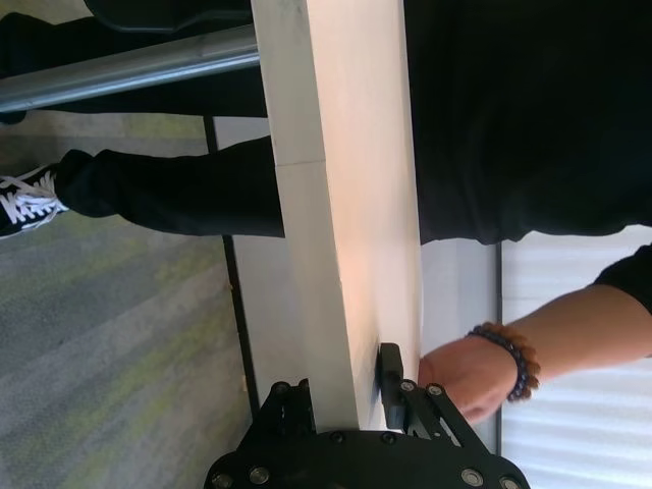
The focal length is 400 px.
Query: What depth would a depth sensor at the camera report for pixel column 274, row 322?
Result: about 1.62 m
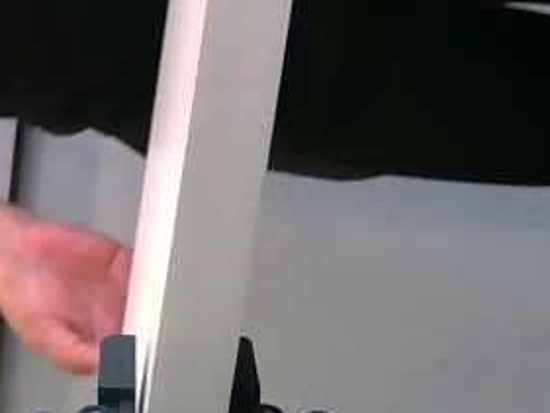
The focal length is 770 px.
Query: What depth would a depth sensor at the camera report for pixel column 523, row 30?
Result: about 0.72 m
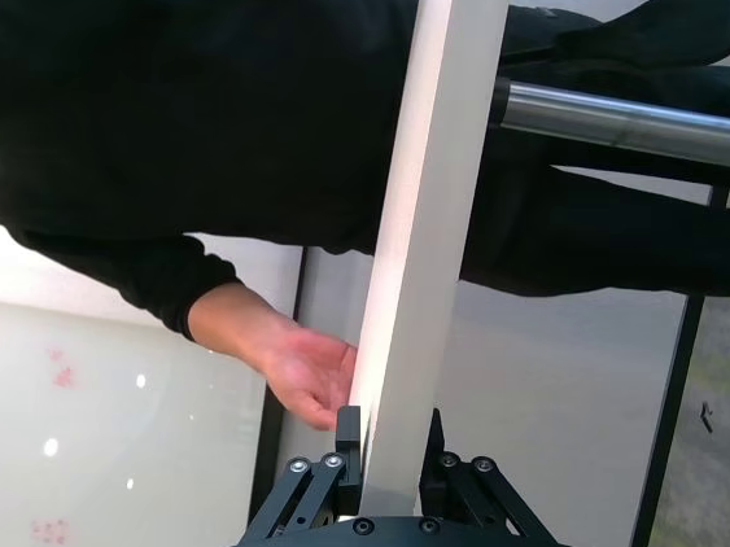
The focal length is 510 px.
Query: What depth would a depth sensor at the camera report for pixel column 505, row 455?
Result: about 1.30 m
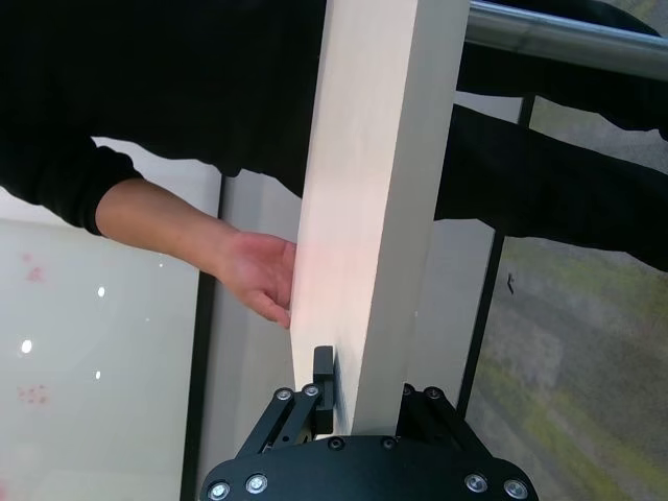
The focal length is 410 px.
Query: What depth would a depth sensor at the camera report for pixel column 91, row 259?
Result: about 1.30 m
